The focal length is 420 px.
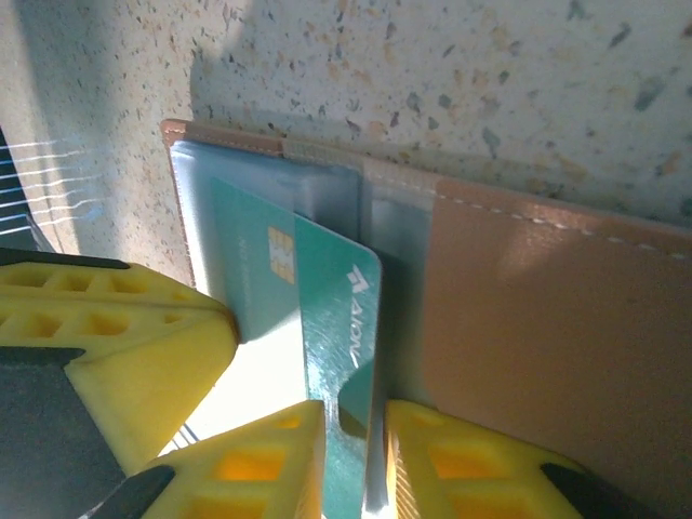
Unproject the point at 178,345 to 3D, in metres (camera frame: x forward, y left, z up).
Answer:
(0.100, 0.040, -0.019)

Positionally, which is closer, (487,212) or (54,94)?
(487,212)

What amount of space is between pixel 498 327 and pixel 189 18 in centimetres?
11.0

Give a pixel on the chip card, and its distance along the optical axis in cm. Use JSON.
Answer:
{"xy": [254, 270], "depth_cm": 10.2}

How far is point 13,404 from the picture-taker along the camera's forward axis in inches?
3.20

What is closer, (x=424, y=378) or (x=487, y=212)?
(x=487, y=212)

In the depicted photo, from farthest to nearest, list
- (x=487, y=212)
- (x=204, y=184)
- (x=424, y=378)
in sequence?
1. (x=204, y=184)
2. (x=424, y=378)
3. (x=487, y=212)

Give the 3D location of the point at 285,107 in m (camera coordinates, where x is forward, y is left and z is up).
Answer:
(0.094, 0.014, 0.035)

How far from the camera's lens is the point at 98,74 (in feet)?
0.583

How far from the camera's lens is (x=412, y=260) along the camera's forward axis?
7.6 cm

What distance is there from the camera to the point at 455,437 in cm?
7.1

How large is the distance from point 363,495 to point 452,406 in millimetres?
39

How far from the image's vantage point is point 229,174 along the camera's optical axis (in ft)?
0.324

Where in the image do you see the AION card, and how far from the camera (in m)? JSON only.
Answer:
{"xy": [341, 314], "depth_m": 0.082}

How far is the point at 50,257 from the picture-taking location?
0.118 m

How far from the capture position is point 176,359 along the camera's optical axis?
0.328ft

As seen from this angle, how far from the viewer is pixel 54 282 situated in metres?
0.108

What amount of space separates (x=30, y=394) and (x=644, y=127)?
10.9cm

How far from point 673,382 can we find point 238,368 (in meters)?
0.115
